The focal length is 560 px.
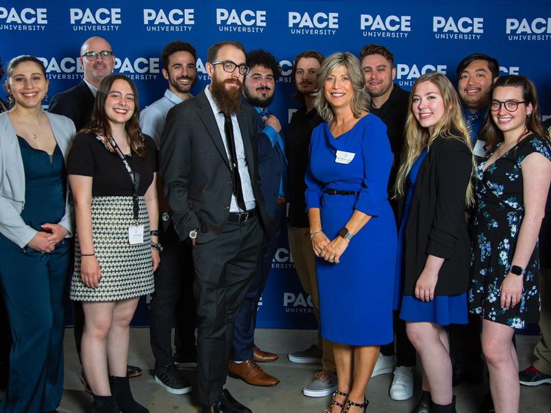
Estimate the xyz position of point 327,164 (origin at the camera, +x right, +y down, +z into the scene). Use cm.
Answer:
(25, -21, 273)

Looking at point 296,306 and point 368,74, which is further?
point 296,306

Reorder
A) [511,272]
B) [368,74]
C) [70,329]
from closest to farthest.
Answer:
[511,272] < [368,74] < [70,329]

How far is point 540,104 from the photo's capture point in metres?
4.26

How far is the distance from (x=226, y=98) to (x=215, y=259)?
79cm

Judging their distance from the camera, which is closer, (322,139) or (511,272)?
(511,272)

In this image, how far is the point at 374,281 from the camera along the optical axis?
2.66 m

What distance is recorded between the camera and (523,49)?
4.24 metres

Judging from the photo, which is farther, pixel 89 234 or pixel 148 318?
pixel 148 318

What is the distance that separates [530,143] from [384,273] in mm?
879

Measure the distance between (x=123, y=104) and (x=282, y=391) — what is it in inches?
74.3

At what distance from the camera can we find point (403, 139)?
2928 millimetres

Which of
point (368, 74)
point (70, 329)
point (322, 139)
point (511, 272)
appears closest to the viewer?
point (511, 272)

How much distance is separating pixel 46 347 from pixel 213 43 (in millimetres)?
2662

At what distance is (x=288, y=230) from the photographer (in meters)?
4.10

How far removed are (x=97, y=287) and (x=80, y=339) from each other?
2.23 ft

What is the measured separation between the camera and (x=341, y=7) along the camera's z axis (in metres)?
4.27

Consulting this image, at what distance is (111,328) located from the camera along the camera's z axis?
281cm

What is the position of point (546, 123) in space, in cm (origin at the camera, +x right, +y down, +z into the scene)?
(182, -55, 367)

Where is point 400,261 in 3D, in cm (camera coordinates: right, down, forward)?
(61, 27, 269)

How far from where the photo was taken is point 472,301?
8.24 feet

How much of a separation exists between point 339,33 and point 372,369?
8.65 feet

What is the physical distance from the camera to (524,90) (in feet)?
8.05
